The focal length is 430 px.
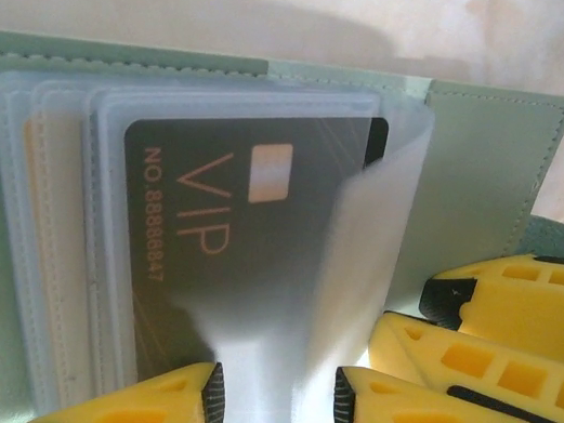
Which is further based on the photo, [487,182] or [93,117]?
[487,182]

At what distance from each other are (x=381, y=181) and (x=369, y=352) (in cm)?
5.4

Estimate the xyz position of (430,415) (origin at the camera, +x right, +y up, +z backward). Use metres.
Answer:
(0.025, -0.034, -0.069)

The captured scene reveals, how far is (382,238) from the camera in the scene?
4.23 inches

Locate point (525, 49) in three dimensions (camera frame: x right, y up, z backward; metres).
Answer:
(0.069, 0.046, -0.123)

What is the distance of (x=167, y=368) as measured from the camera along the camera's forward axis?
87 millimetres

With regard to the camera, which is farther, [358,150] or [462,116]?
[462,116]

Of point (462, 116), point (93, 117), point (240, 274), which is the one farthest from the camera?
point (462, 116)

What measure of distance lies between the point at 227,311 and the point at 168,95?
0.045 m

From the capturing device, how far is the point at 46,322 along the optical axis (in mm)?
77

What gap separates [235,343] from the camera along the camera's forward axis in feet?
0.308

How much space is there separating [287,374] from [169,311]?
42 millimetres

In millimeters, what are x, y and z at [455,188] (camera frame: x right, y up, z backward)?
(51, 7, -126)

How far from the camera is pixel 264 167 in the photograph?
0.079 metres

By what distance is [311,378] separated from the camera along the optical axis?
115mm

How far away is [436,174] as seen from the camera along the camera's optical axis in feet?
0.391

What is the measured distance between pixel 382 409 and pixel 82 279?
0.057 m

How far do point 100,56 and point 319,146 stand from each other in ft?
0.137

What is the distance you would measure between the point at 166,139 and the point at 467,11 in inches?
3.31

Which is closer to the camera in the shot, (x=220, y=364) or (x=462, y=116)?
(x=220, y=364)

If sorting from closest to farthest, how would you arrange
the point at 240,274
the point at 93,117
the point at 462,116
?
the point at 93,117
the point at 240,274
the point at 462,116

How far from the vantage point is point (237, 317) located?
0.299 ft

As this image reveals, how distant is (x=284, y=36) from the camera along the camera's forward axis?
87 mm
